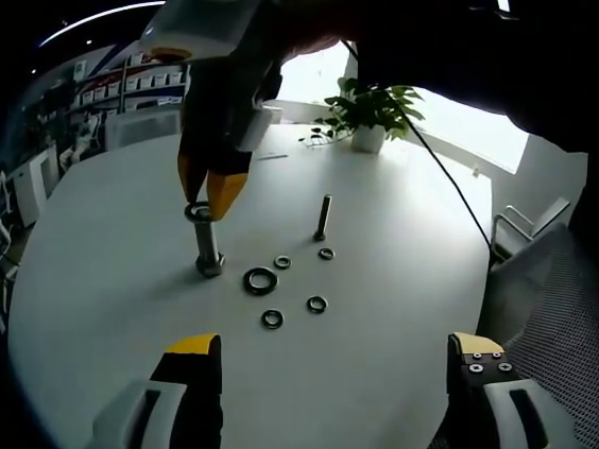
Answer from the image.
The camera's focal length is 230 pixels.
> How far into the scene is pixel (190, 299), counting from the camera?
0.186 meters
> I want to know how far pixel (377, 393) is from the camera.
0.128 meters
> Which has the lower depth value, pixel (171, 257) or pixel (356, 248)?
pixel (171, 257)
